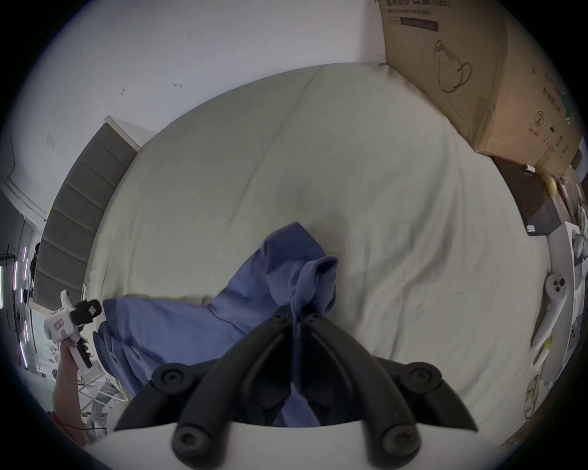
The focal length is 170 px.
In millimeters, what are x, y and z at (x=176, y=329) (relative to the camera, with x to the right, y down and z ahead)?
(-165, 133, 185)

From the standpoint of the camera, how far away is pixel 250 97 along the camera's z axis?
17.35 inches

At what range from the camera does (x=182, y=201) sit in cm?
28.8

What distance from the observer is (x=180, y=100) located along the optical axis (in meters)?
0.581

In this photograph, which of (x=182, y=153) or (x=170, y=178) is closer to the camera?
(x=170, y=178)

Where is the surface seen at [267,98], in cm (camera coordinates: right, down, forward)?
(-7.4, -38.9, 39.4)

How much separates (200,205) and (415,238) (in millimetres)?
315

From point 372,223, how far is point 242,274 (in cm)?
15.6

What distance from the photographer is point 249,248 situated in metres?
0.206

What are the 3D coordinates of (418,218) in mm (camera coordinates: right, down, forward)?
(144, -19, 167)

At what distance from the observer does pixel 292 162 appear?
0.814 ft

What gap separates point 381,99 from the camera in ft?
0.916

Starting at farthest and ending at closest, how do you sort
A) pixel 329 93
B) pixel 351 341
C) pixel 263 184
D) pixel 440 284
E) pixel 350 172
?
pixel 329 93
pixel 263 184
pixel 350 172
pixel 440 284
pixel 351 341

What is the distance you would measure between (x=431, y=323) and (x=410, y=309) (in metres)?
0.031

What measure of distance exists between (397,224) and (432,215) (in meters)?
0.052

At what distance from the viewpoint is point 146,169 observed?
47.2 centimetres

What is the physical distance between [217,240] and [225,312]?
0.098 metres

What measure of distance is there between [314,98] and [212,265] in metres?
0.417

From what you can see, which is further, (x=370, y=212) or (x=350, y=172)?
(x=350, y=172)

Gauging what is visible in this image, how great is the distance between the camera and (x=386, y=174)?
200 millimetres

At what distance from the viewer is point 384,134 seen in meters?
0.231

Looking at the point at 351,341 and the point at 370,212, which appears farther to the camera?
the point at 370,212

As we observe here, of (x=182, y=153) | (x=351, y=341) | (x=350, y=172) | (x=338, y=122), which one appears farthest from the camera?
(x=182, y=153)
